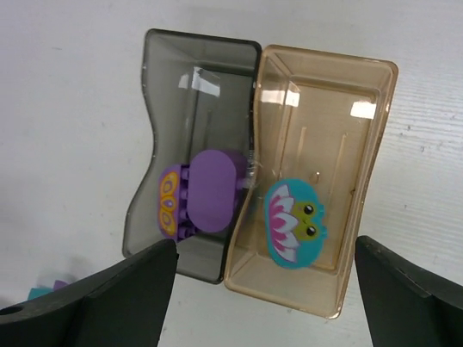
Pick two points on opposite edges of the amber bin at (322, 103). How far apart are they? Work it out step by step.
Real size ~ 15.8 cm
Edge pixels: (274, 302), (332, 53)
Size in pixels = sqrt((332 - 274)**2 + (302 - 53)**2) = 256 px
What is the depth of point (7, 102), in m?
0.33
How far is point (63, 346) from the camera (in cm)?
7.1
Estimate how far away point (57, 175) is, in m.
0.33
